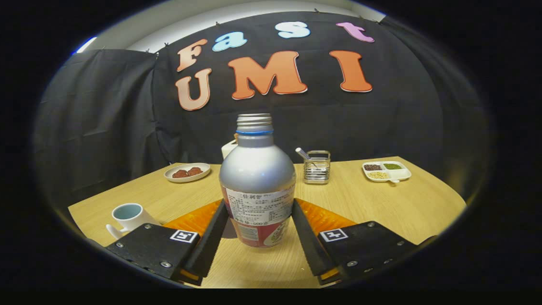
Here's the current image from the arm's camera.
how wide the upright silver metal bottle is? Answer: Approximately 58 mm.
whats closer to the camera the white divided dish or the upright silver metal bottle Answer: The upright silver metal bottle.
